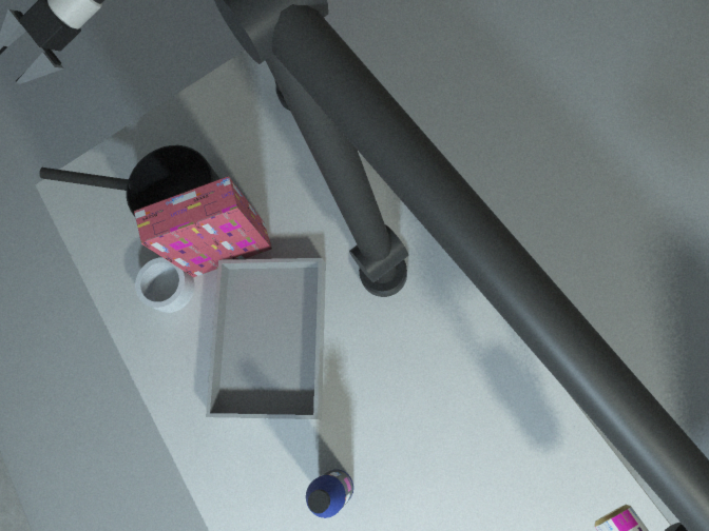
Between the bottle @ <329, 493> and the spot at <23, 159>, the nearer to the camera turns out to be the bottle @ <329, 493>.
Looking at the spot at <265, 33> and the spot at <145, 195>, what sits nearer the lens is the spot at <265, 33>.
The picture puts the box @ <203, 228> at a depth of 88.5 centimetres.
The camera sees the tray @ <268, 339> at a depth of 101.5 centimetres.
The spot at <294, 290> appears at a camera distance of 103.5 centimetres.
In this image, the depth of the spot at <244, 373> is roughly 100.3 centimetres.
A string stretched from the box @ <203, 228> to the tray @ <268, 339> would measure 25.2 centimetres.
